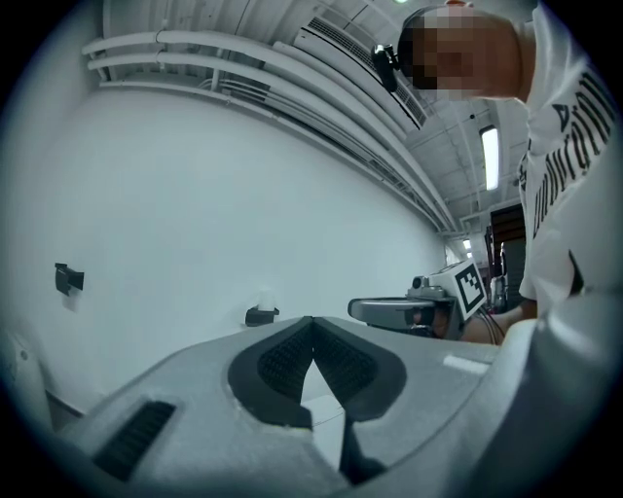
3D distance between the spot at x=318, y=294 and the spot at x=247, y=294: 46 cm
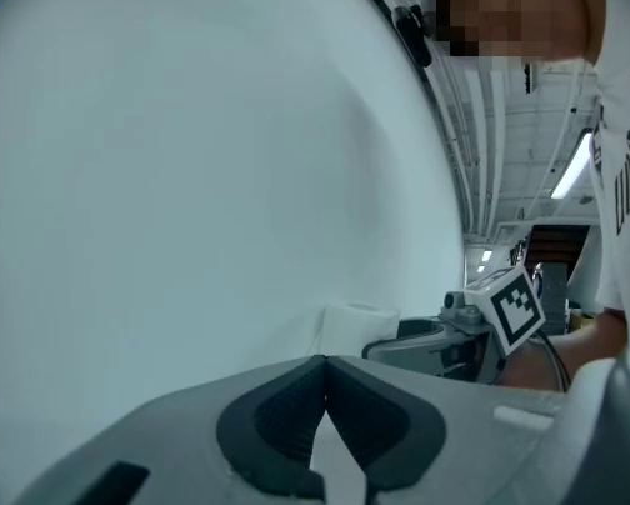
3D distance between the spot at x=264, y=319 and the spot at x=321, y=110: 30 cm
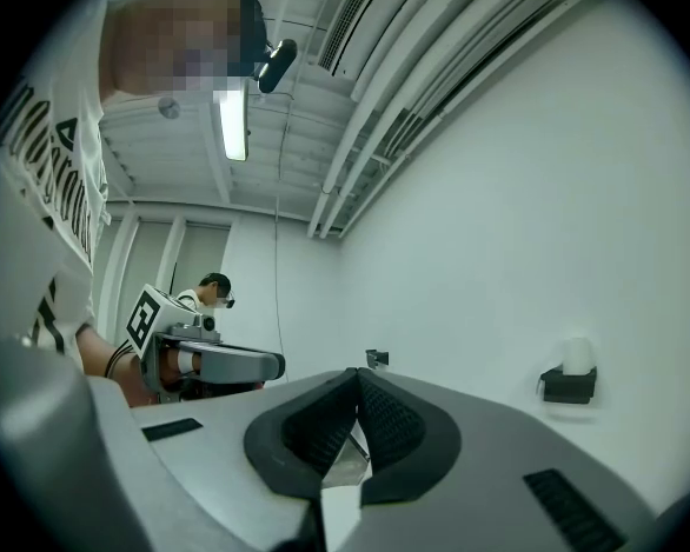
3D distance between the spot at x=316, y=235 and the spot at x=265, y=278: 96 cm
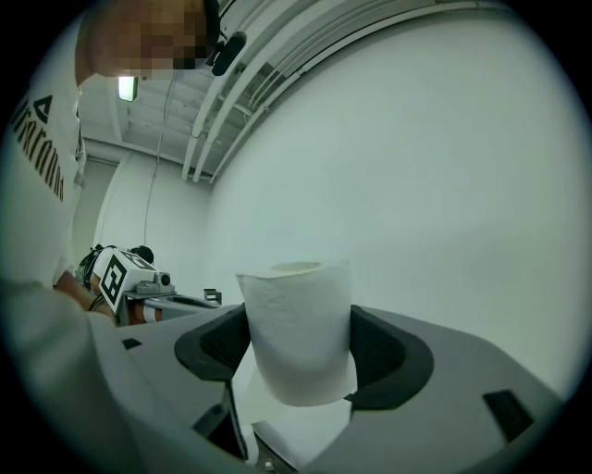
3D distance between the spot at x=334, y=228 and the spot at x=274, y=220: 30 cm
